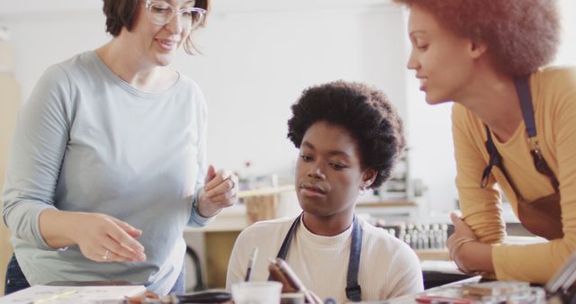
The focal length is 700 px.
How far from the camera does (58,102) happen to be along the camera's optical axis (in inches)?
68.4

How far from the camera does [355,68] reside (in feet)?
21.2

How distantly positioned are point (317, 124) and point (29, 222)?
74cm

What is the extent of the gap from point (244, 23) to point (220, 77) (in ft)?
1.80

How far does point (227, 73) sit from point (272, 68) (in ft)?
1.40

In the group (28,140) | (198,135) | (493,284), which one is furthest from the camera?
(198,135)

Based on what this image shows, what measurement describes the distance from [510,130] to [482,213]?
192 millimetres

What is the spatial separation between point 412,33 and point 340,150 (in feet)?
1.58

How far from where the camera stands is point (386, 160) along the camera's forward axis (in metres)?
1.85

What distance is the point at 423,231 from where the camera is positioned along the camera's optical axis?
360cm

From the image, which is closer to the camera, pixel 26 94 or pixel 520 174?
pixel 520 174

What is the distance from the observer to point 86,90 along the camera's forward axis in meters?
1.81

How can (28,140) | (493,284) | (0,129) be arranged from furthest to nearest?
(0,129)
(28,140)
(493,284)

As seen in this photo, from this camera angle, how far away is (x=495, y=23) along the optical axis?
1287 mm

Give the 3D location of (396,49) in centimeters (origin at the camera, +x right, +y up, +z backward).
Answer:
(99, 94, -640)

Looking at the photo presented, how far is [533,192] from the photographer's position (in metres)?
1.39

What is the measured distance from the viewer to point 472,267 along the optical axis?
136 centimetres

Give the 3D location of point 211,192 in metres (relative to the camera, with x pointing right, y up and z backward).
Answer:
(-0.20, -0.11, -1.88)

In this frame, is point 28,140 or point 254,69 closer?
point 28,140

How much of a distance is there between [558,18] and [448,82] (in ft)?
0.80

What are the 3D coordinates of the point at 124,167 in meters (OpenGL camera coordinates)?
(-0.42, -0.04, -1.81)

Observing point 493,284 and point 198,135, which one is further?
point 198,135

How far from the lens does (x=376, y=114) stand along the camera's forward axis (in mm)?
1818
